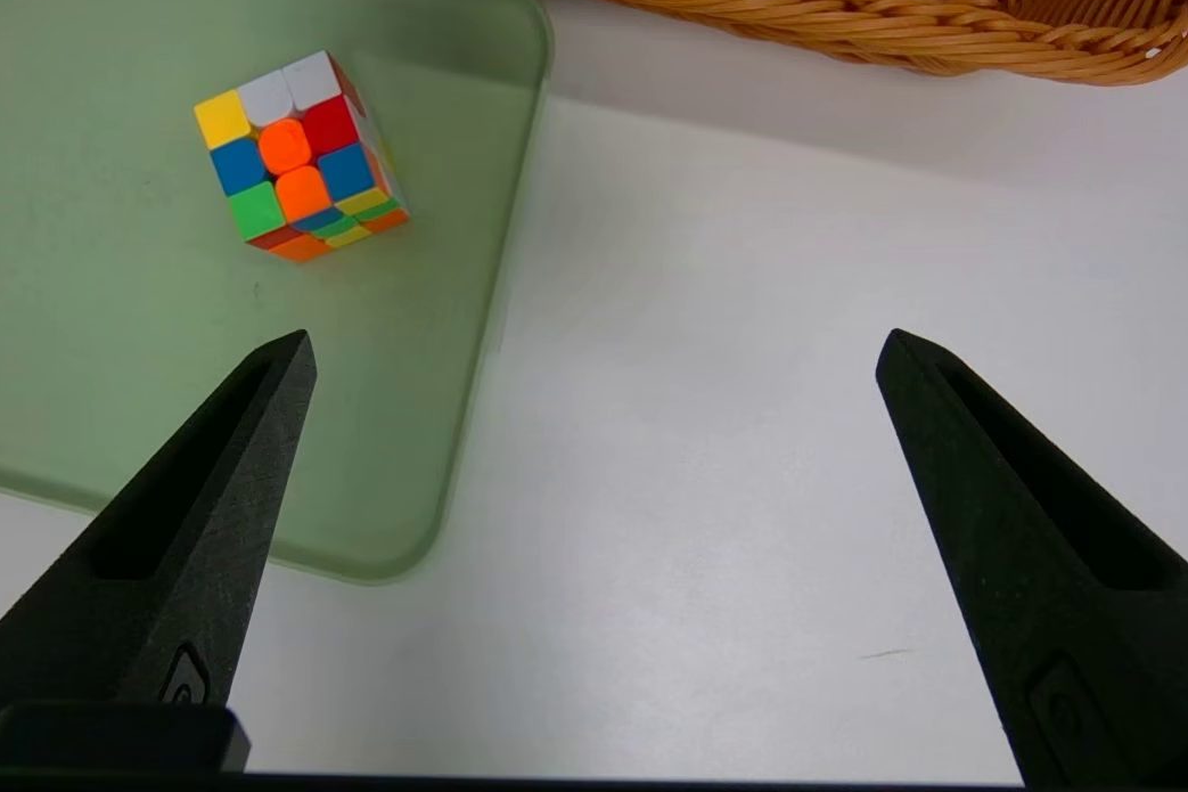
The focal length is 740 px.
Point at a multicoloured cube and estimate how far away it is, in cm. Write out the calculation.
Location: (298, 155)
Edges: (265, 75), (335, 248)
Apparent span = sqrt((335 - 265)^2 + (248 - 75)^2) = 187 px
Real span: about 7.1 cm
Depth = focal length * real span / apparent span = 740 * 7.1 / 187 = 28.1 cm
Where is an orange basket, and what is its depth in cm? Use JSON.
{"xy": [972, 24], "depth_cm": 22.9}
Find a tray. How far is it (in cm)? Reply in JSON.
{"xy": [40, 294], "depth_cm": 33.6}
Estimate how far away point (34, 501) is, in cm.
33.2
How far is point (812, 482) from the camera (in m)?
0.319
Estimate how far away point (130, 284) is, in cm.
33.4
